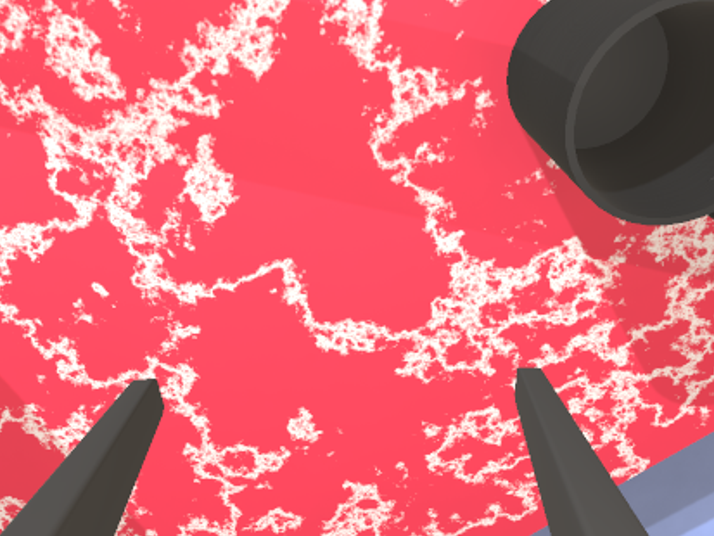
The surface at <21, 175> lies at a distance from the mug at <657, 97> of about 32 centimeters.
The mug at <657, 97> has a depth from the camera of 28 centimeters.
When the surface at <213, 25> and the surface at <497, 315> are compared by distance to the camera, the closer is the surface at <213, 25>.
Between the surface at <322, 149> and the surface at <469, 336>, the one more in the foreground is the surface at <322, 149>.
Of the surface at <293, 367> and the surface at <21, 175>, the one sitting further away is the surface at <293, 367>.
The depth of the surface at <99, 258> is 33 centimeters.
